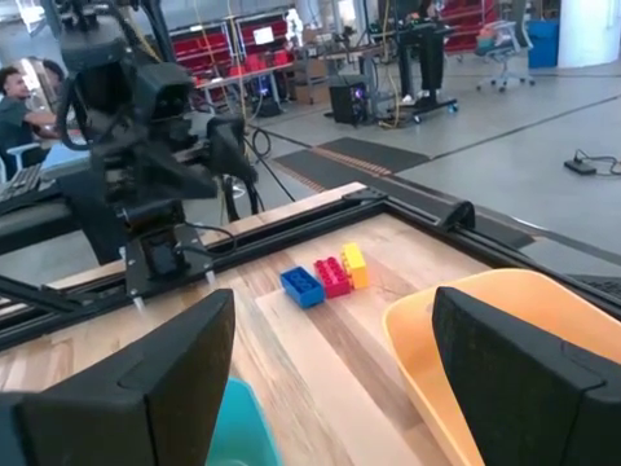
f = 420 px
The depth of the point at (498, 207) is 8 ft.
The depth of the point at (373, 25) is 15 ft.
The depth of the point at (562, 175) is 9 ft.
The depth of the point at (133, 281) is 2 ft.
